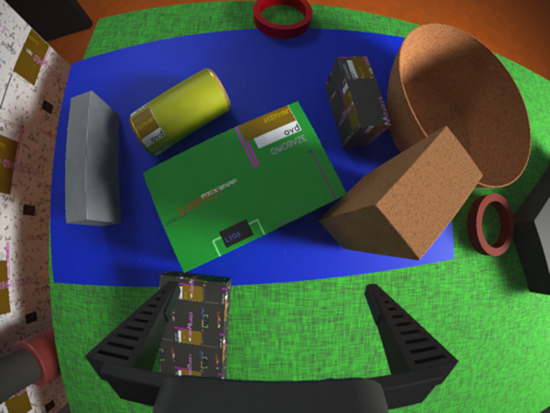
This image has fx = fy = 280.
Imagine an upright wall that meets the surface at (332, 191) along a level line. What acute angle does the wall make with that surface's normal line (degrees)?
0

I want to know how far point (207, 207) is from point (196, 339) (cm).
16

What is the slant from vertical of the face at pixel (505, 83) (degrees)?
7

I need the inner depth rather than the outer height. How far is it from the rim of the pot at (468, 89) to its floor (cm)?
11

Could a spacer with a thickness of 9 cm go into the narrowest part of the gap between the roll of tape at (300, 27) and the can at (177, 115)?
Yes

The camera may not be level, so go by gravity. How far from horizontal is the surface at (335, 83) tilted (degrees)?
90

